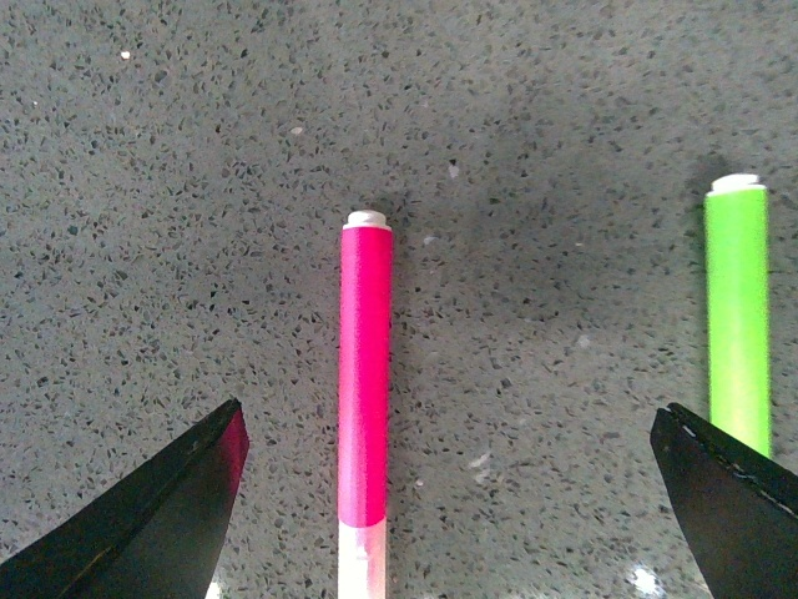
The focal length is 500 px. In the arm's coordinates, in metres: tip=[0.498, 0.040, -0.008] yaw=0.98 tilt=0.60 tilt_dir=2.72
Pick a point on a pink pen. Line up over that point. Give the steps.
Pink pen: pixel (367, 240)
Where the gripper would land: (445, 387)
Gap right in the picture ~ -0.023 m
Gap up in the picture ~ 0.045 m
Picture right, in the arm's axes = (cos(yaw), sin(yaw)) = (cos(0.98), sin(0.98)) = (0.557, 0.830)
Picture up, in the arm's axes = (-sin(yaw), cos(yaw)) = (-0.830, 0.557)
Move = gap right * picture right + gap up * picture up = -0.023 * (0.557, 0.830) + 0.045 * (-0.830, 0.557) = (-0.050, 0.006) m
Goal = tip + move = (0.498, 0.040) + (-0.050, 0.006) = (0.448, 0.046) m
Distance to move = sqrt((-0.050)**2 + 0.006**2) = 0.050 m
Lined up already (within 0.02 m)? 0.050 >= 0.02, so no
